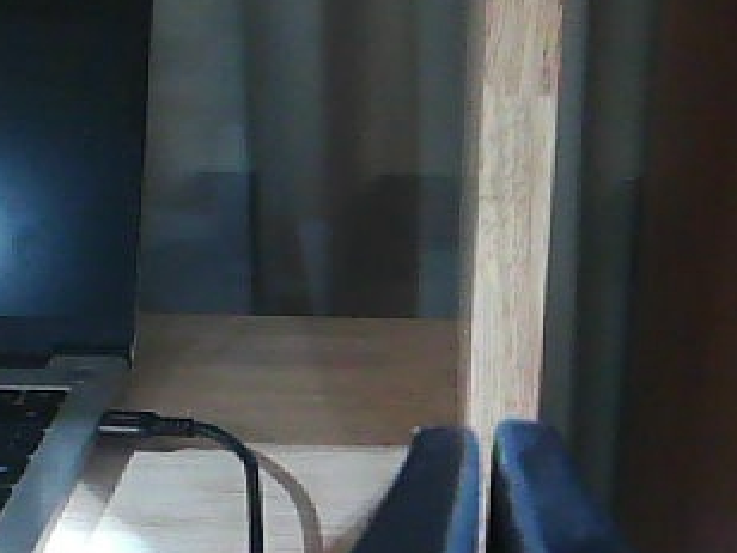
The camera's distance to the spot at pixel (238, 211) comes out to 27.6 in.
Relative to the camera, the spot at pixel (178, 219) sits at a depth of 27.3 in.
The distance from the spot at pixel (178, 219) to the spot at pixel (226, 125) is 2.4 in.
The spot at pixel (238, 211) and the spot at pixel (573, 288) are 8.8 in apart.
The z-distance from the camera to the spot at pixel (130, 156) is 21.8 in.
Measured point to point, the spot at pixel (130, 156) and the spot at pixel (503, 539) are 18.8 in apart.
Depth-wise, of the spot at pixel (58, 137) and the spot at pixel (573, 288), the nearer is the spot at pixel (58, 137).
